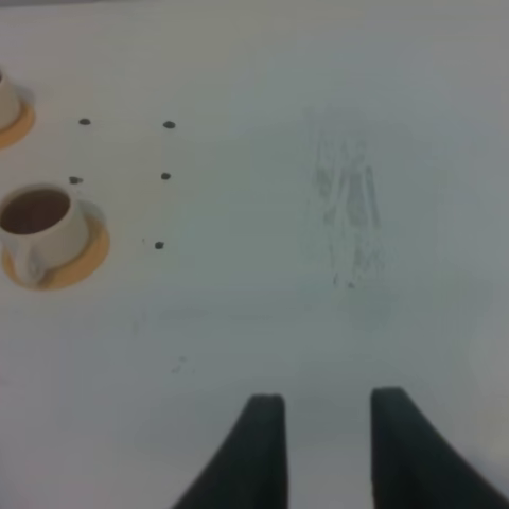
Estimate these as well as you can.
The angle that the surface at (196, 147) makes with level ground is 0 degrees.
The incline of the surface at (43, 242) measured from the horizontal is 84 degrees.
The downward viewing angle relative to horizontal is 50 degrees.
